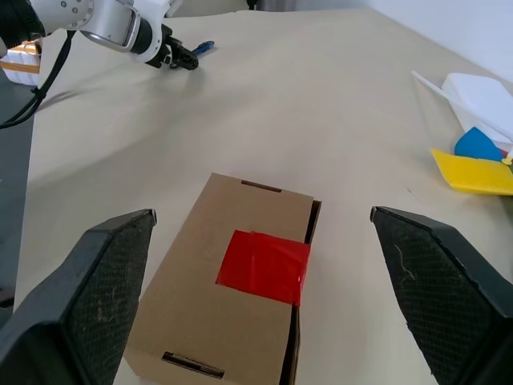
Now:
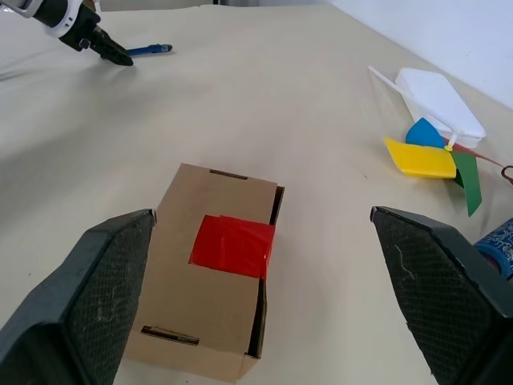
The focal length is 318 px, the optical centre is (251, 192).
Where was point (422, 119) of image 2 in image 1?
[474, 128]
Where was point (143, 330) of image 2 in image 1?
[164, 357]
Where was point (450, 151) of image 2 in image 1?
[509, 164]
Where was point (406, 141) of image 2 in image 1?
[456, 153]
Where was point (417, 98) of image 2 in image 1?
[467, 105]
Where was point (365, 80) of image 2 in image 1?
[409, 86]
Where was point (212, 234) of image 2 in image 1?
[242, 252]
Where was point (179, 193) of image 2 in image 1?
[208, 206]
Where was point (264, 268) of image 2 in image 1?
[298, 292]
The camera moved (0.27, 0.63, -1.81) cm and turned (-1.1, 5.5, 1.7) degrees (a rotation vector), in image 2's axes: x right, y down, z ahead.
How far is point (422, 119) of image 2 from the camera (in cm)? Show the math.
Match in image 1: (474, 128)
Lens distortion: small
With the camera's turn undone = (474, 128) rotated by (1.1, -5.5, -1.7) degrees = (430, 120)
Parallax in x = 430 - 422 = 8 px, too small to triangulate
Depth by eye ≈ 45.9 cm
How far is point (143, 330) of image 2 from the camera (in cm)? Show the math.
Match in image 1: (164, 357)
Lens distortion: small
With the camera's turn undone = (164, 357) rotated by (1.1, -5.5, -1.7) degrees = (136, 357)
Parallax in y = 357 - 330 = 27 px
Pixels from centre = 357 - 192 = 165 px
Depth = (focal length · move down - pixels from centre · move ahead) / parallax = (318 · 0.63 - 165 · (-1.81)) / 27 = (200.34 - (-298.65)) / 27 = 498.99 / 27 = 18.5 cm
